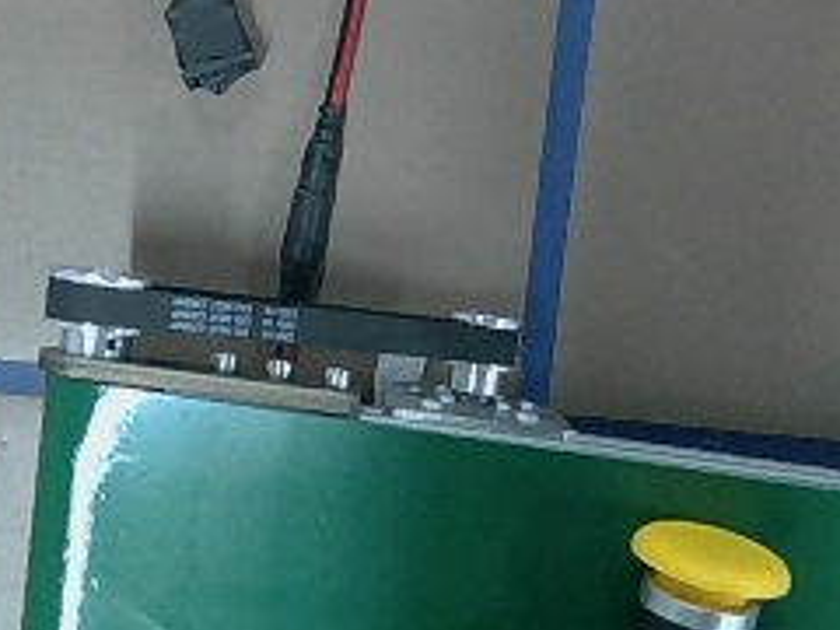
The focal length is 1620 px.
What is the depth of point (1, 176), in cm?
46.5
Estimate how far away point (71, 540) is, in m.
0.41
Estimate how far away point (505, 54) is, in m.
0.46
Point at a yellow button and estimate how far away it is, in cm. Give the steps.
Location: (712, 568)
Opposite edges: (630, 549), (787, 584)
Apparent span = √((787 - 630)² + (584 - 549)²) = 161 px
True span ≈ 3.8 cm
Distance = focal length × true span / apparent span = 1620 × 3.8 / 161 = 38.2 cm
